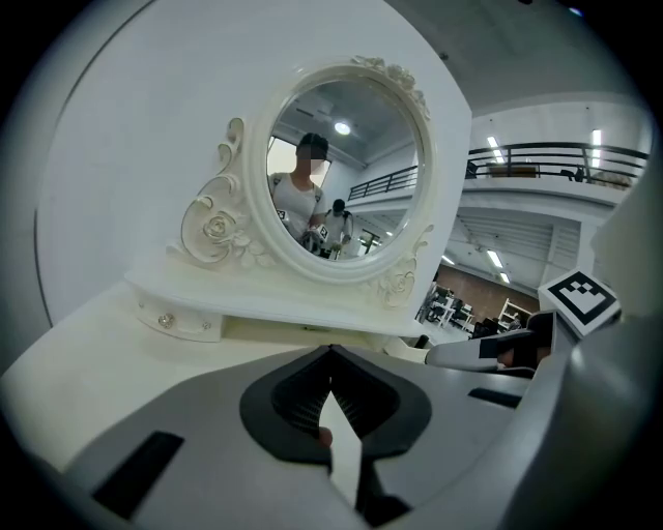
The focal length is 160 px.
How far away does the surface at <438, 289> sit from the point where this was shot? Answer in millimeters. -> 3818 mm.
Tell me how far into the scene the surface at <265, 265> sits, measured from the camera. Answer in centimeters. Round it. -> 33 cm.
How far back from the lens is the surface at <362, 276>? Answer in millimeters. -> 413 mm.
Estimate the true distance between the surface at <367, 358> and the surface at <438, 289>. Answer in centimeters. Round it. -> 483 cm.
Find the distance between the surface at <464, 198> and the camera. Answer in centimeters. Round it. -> 196 cm.
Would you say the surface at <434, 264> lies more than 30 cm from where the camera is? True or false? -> True.
